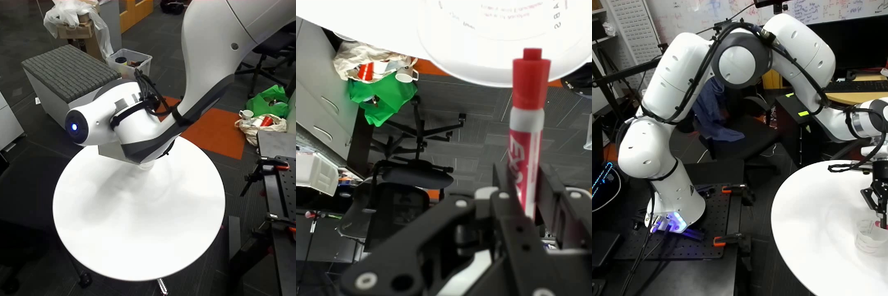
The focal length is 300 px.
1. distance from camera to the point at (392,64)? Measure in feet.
5 feet
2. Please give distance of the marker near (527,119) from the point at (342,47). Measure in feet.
5 feet
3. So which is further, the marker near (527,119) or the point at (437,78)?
The point at (437,78)
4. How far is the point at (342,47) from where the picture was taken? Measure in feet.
5 feet
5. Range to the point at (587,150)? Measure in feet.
9 feet
